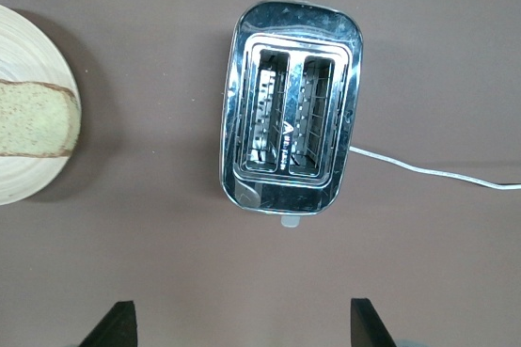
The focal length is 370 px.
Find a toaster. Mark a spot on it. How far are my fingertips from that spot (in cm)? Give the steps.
Where the fingertips would meet: at (243, 306), depth ~ 16.4 cm
Toaster: at (292, 106), depth ~ 42.5 cm
Forward = object depth - fingertip depth = 42.5 - 16.4 = 26.1 cm
Right of the fingertips ~ 3.9 cm
Down from the fingertips ~ -13.8 cm
Distance = sqrt(forward**2 + right**2 + down**2) = sqrt(26.1**2 + 3.9**2 + (-13.8)**2) = 29.8 cm
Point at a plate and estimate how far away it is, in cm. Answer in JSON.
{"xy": [21, 182], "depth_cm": 58.2}
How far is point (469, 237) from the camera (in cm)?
66.8
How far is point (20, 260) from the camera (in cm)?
63.4
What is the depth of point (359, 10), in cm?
57.5
